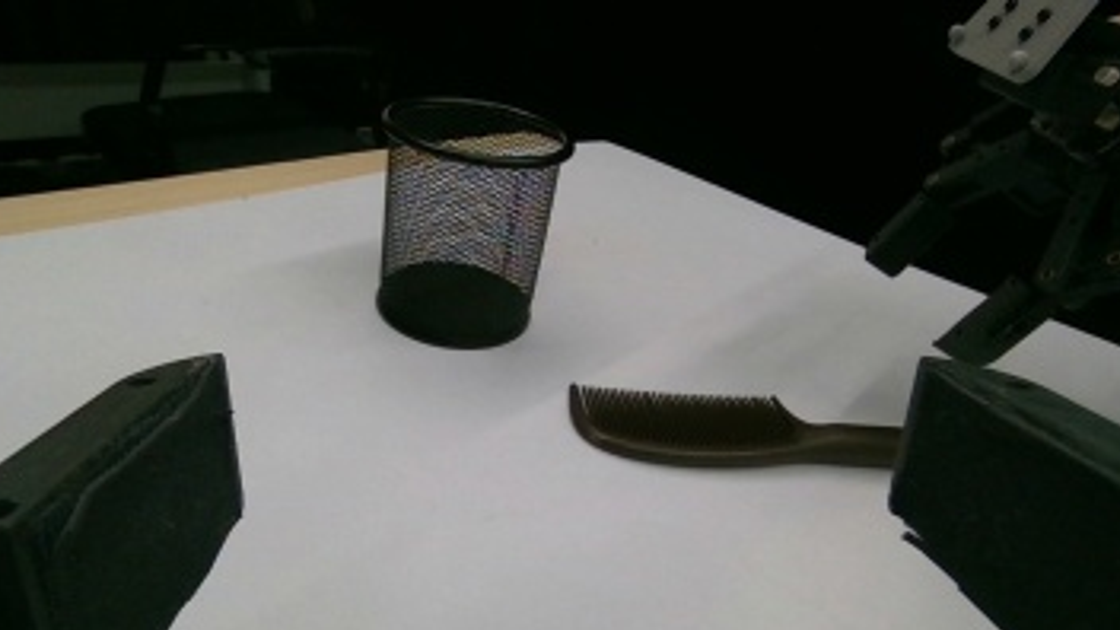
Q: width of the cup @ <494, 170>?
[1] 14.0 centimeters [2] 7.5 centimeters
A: [2] 7.5 centimeters
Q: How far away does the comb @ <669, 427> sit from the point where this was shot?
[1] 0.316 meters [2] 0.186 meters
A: [1] 0.316 meters
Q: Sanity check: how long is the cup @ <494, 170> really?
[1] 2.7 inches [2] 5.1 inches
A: [2] 5.1 inches
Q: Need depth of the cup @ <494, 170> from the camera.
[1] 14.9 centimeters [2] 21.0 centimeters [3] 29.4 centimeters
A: [3] 29.4 centimeters
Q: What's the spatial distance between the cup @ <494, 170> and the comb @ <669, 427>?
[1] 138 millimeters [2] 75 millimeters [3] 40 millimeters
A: [1] 138 millimeters
